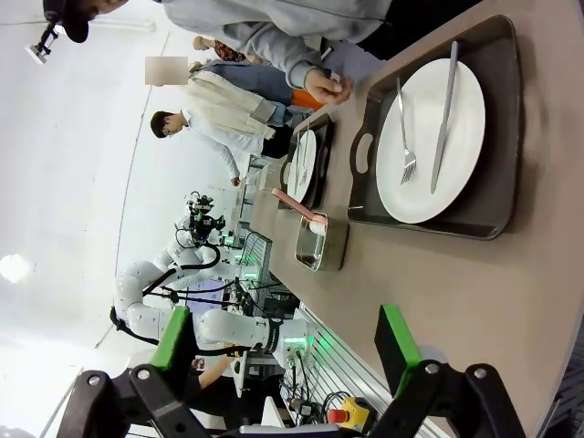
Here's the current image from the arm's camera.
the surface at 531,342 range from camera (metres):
0.25
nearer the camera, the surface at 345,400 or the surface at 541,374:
surface at 541,374
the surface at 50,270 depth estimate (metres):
4.37
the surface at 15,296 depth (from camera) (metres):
4.09
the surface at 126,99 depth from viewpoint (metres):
4.70
